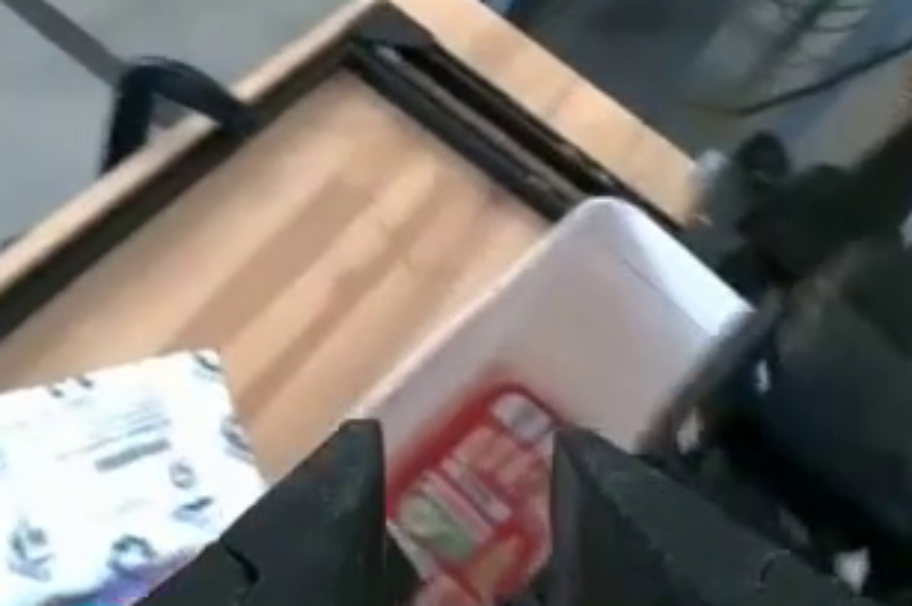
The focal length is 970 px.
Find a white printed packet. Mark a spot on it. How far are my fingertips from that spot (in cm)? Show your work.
Where the fingertips would meet: pixel (482, 476), depth ≈ 11.0 cm
White printed packet: pixel (66, 482), depth ≈ 47.8 cm
Ahead = object depth − fingertip depth = 47.8 − 11.0 = 36.8 cm
Right of the fingertips ≈ -17.3 cm
Down from the fingertips ≈ 6.8 cm
Total distance = √(ahead² + right² + down²) = √(36.8² + (-17.3)² + 6.8²) = 41.2 cm
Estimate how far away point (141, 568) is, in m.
0.475
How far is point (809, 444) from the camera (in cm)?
25.9
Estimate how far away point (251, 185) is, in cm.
67.8
